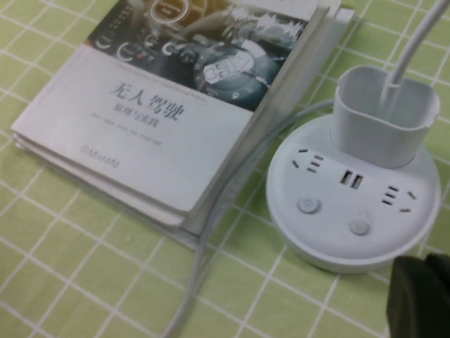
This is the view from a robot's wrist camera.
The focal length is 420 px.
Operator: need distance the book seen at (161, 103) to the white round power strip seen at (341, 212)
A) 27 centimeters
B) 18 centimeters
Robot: B
